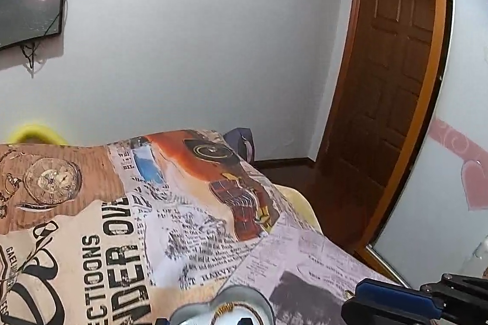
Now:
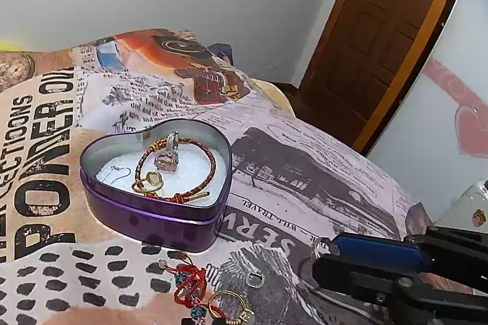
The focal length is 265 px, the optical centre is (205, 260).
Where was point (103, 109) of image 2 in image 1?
[168, 265]
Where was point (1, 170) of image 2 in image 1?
[90, 317]
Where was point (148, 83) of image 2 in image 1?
[195, 220]
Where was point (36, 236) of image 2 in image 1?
out of view
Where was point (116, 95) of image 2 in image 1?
[175, 245]
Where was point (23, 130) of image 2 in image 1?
[99, 275]
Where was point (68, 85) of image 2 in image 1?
[128, 226]
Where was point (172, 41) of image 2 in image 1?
[202, 145]
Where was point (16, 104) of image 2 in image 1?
[85, 243]
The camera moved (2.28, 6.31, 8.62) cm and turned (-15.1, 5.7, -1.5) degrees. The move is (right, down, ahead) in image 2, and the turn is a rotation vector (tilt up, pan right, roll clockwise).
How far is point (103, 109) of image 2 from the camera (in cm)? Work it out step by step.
In image 1: (168, 265)
Lens distortion: too large to triangulate
Estimated depth ~ 20.0 cm
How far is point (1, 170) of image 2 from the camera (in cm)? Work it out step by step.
In image 1: (90, 317)
Lens distortion: too large to triangulate
Estimated depth ~ 16.0 cm
